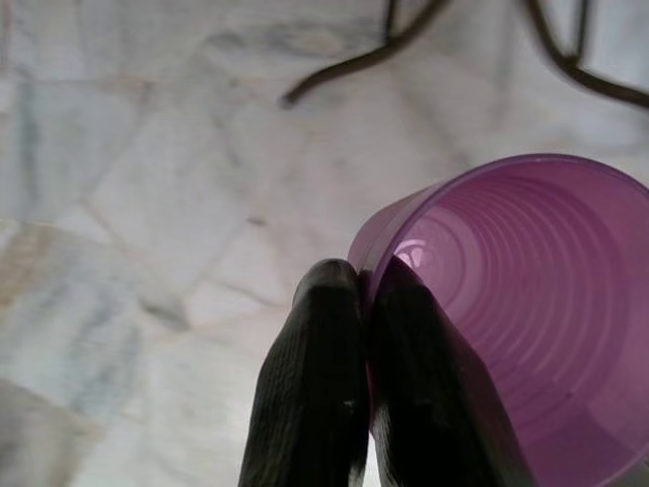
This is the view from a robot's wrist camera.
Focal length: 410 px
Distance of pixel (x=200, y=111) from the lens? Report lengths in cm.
It's 82.8 centimeters away.
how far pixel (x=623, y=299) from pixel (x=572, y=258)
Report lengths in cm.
It comes to 1.8 centimeters.
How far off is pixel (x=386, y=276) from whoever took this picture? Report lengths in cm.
I'd say 7.6 centimeters.
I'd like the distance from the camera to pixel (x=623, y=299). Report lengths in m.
Maybe 0.110 meters.
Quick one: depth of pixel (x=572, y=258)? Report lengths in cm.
12.3 centimeters.
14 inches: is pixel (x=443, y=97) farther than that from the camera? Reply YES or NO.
YES
